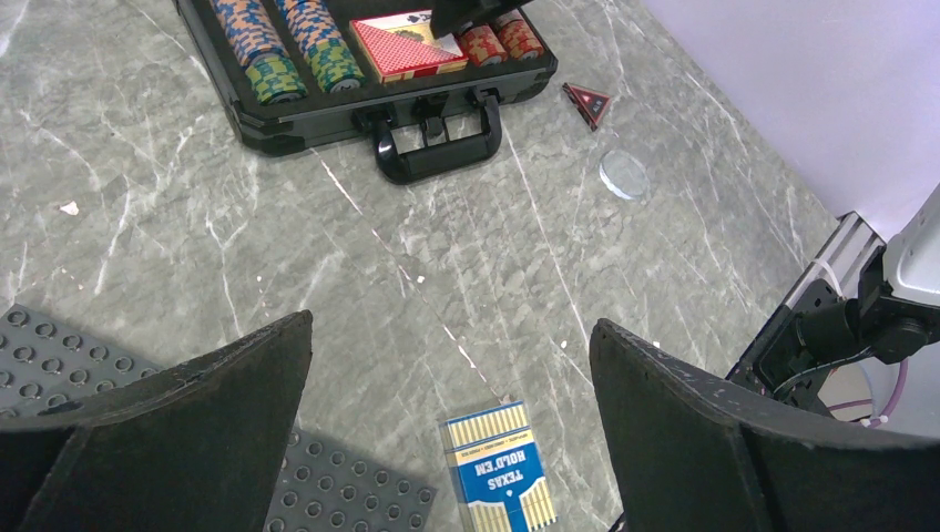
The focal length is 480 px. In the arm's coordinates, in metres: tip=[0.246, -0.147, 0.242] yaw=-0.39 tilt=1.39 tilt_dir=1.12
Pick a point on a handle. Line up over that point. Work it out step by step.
Handle: at (409, 166)
Where the gripper would land: (351, 435)
Offset right in the image ~ 0.018 m
Offset up in the image ~ 0.227 m
Image right, in the arm's axes = (cos(yaw), sin(yaw)) = (cos(-0.39), sin(-0.39)) = (0.925, -0.380)
Image up, in the arm's axes = (-sin(yaw), cos(yaw)) = (0.380, 0.925)
Move = offset right * image right + offset up * image up = 0.018 * (0.925, -0.380) + 0.227 * (0.380, 0.925) = (0.103, 0.203) m
Target = tip + move = (0.246, -0.147) + (0.103, 0.203) = (0.349, 0.056) m
Distance to move = sqrt(0.103**2 + 0.203**2) = 0.228 m
Lined up before the move (within 0.02 m)? 0.228 >= 0.02, so no
